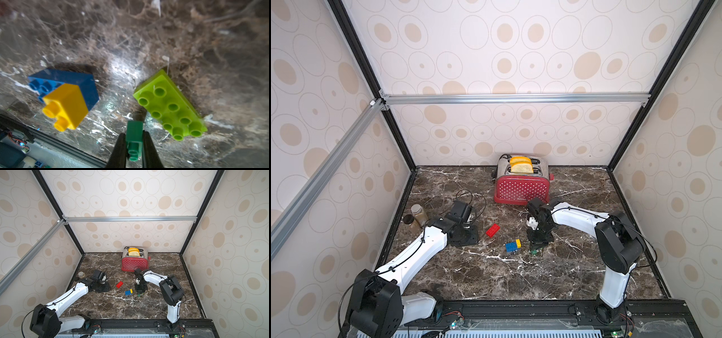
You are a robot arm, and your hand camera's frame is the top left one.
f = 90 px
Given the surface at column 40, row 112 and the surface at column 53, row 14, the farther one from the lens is the surface at column 40, row 112.
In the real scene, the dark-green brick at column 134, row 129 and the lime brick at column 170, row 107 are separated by 0.04 m, point to point.
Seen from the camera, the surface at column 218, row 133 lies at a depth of 0.09 m.
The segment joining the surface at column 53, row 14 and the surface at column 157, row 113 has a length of 0.11 m.
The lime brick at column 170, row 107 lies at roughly 0.07 m from the camera.
